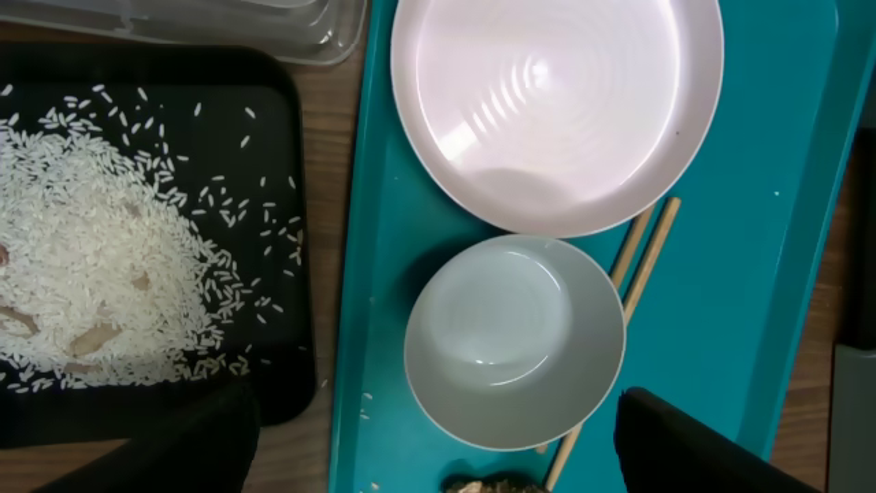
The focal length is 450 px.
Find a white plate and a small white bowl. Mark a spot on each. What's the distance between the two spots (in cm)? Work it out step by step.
White plate: pixel (556, 102), depth ≈ 25.6 cm
Small white bowl: pixel (513, 341), depth ≈ 27.8 cm
Offset across the image ≈ 14.4 cm
Depth offset = 27.8 − 25.6 = 2.2 cm
Straight-line distance = √(offset across the image² + depth offset²) = √(14.4² + 2.2²) = 14.6 cm
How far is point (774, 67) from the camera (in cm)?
27.4
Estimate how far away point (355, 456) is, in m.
0.280
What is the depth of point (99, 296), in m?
0.240
